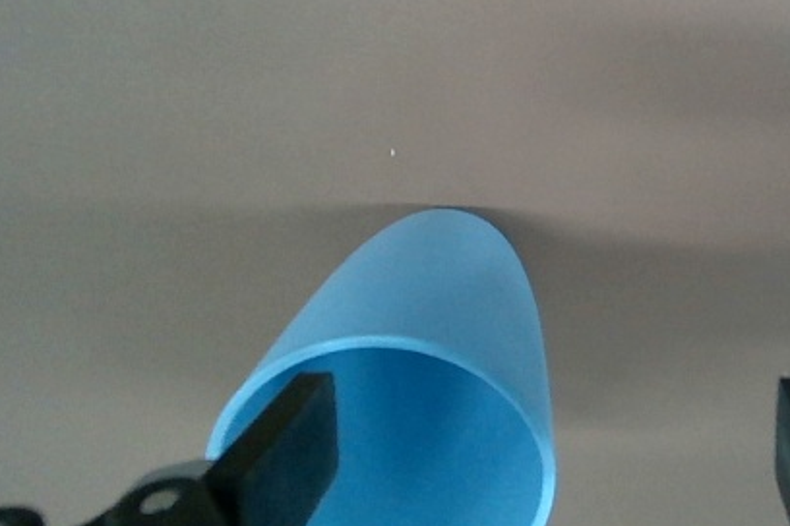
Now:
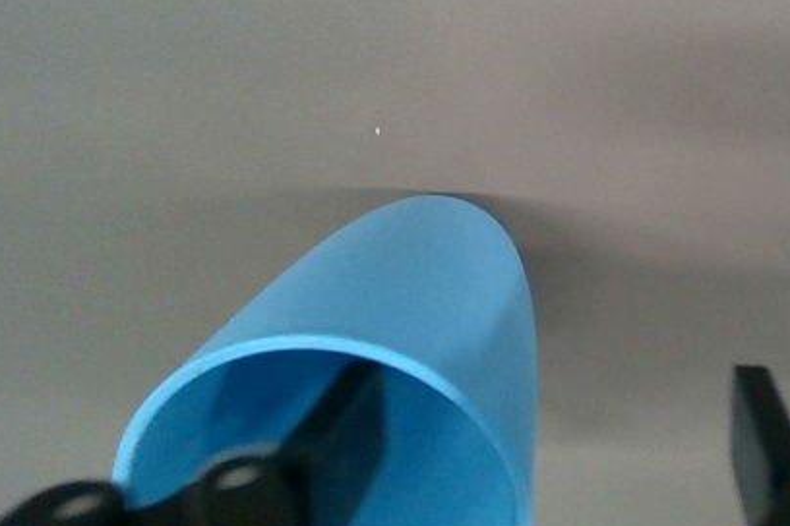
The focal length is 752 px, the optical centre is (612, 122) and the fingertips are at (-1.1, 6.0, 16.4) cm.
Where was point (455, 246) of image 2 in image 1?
[469, 253]
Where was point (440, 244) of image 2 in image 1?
[456, 252]
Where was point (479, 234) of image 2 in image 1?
[488, 244]
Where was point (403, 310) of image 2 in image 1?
[436, 310]
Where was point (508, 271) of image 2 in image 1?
[519, 276]
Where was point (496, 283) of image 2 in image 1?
[513, 287]
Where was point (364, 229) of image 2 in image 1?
[386, 242]
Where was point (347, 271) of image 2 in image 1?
[381, 279]
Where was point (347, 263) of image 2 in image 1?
[379, 273]
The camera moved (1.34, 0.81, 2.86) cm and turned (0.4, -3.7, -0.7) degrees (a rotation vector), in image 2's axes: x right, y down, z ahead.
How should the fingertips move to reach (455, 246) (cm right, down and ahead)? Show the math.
Same point in image 1: (469, 253)
Lens distortion: small
Corrected for the turn = (469, 253) rotated by (-0.4, 3.7, 0.7) degrees = (517, 256)
Parallax in x = 517 - 455 = 62 px
Pixels from centre = 517 - 612 = -95 px
Depth = (focal length · move right - pixels from centre · move ahead) / parallax = (752 · 1.34 - (-95) · 2.86) / 62 = (1007.68 - (-271.7)) / 62 = 1279.38 / 62 = 20.6 cm
Right of the camera = (x - centre x) · depth / focal length = (455 - 612) · 20.6 / 752 = -4.3 cm
Down from the camera = (y - centre y) · depth / focal length = (246 - 122) · 20.6 / 752 = 3.4 cm
From the fingertips = (right, down, depth) - fingertips = (-4.3, 3.4, 20.6) - (-1.1, 6.0, 16.4) = (-3.2, -2.6, 4.2) cm
Would the fingertips close on that exact spot? no
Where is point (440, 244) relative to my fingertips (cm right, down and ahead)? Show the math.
Same point in image 1: (456, 252)
Lens distortion: small
Corrected for the turn = (456, 252) rotated by (-0.4, 3.7, 0.7) degrees = (504, 254)
Parallax in x = 504 - 440 = 64 px
Pixels from centre = 504 - 612 = -108 px
Depth = (focal length · move right - pixels from centre · move ahead) / parallax = (752 · 1.34 - (-108) · 2.86) / 64 = (1007.68 - (-308.88)) / 64 = 1316.56 / 64 = 20.6 cm
Right of the camera = (x - centre x) · depth / focal length = (440 - 612) · 20.6 / 752 = -4.7 cm
Down from the camera = (y - centre y) · depth / focal length = (244 - 122) · 20.6 / 752 = 3.3 cm
From the fingertips = (right, down, depth) - fingertips = (-4.7, 3.3, 20.6) - (-1.1, 6.0, 16.4) = (-3.6, -2.7, 4.2) cm
Would the fingertips close on that exact spot? no
